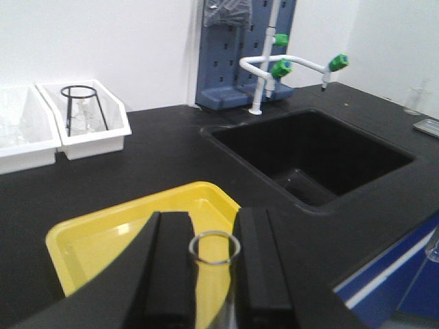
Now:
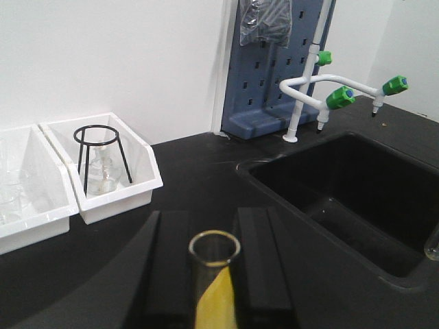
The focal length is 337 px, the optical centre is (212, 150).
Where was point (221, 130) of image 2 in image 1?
[195, 103]
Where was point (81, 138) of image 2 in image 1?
[67, 94]
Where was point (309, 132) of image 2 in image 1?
[274, 108]
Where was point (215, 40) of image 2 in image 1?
[186, 23]
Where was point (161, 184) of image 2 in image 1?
[130, 132]
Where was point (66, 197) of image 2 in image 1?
[51, 133]
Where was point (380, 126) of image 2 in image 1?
[341, 105]
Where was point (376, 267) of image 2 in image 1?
[296, 198]
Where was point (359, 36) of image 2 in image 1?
[328, 26]
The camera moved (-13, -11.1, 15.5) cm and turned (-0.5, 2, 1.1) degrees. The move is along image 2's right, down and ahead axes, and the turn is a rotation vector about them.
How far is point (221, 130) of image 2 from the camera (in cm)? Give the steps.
Same point in image 1: (195, 103)
Lens distortion: small
Without the rotation = (195, 103) rotated by (0.5, -2, -1.1) degrees = (182, 100)
Parallax in x = 182 - 221 = -39 px
Pixels from centre = 182 - 212 = -30 px
Depth = (focal length × move right - pixels from centre × move ahead) / parallax = (337 × (-13) - (-30) × 15.5) / (-39) = (-4381 - (-465)) / (-39) = -3916 / (-39) = 100.4 cm
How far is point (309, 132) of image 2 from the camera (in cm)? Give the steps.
Same point in image 1: (274, 108)
Lens distortion: small
Without the rotation = (274, 108) rotated by (0.5, -2, -1.1) degrees = (261, 104)
Parallax in x = 261 - 309 = -48 px
Pixels from centre = 261 - 212 = 49 px
Depth = (focal length × move right - pixels from centre × move ahead) / parallax = (337 × (-13) - 49 × 15.5) / (-48) = (-4381 - 759.5) / (-48) = -5140.5 / (-48) = 107.1 cm
